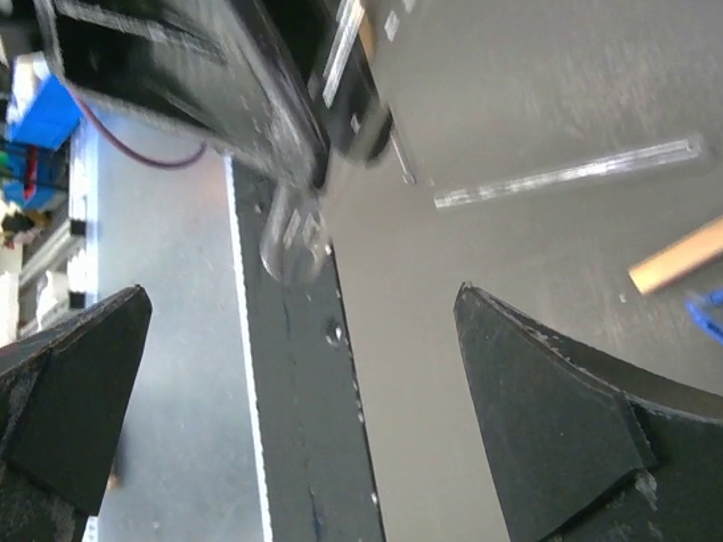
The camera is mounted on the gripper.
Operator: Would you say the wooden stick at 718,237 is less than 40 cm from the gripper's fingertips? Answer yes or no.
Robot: yes
